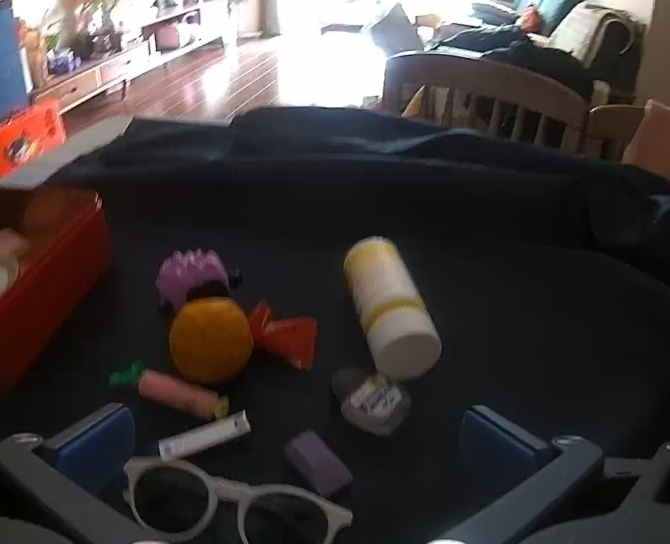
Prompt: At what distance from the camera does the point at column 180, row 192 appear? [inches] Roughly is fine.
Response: 18 inches

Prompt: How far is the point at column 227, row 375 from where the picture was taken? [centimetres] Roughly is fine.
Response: 30 centimetres

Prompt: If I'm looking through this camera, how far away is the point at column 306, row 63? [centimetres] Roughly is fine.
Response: 385 centimetres

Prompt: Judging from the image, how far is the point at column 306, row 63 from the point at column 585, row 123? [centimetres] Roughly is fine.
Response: 333 centimetres

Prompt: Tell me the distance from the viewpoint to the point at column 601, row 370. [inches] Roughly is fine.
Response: 13 inches

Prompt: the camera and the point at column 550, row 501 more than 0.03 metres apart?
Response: yes

